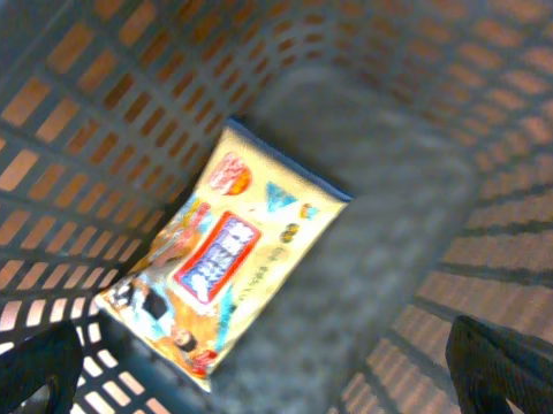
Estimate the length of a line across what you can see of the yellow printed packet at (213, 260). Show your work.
Actual size ≈ 21.1 cm
Edge pixels: (150, 346), (289, 159)
Size in pixels = sqrt((289 - 150)^2 + (346 - 159)^2) = 233 px
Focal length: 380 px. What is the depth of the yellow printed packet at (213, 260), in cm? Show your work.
Depth = focal length * actual size / size in pixels = 380 * 21.1 / 233 = 34.4 cm
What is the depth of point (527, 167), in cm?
27.2
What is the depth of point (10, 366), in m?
0.070
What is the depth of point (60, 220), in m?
0.262
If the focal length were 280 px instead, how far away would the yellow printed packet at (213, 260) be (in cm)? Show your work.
Depth = focal length * actual size / size in pixels = 280 * 21.1 / 233 = 25.4 cm
